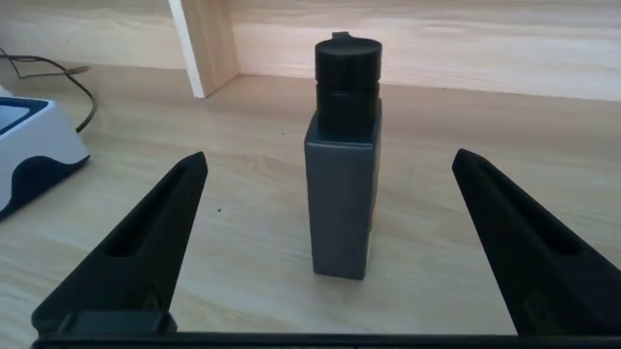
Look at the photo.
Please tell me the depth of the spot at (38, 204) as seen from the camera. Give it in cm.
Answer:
27.7
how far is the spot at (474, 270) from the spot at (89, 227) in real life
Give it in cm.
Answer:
28.4
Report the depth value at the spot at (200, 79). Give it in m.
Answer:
0.434
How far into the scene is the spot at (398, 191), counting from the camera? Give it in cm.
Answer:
26.4
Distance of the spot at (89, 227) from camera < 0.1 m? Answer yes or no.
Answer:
no
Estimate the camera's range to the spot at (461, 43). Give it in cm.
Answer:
38.5
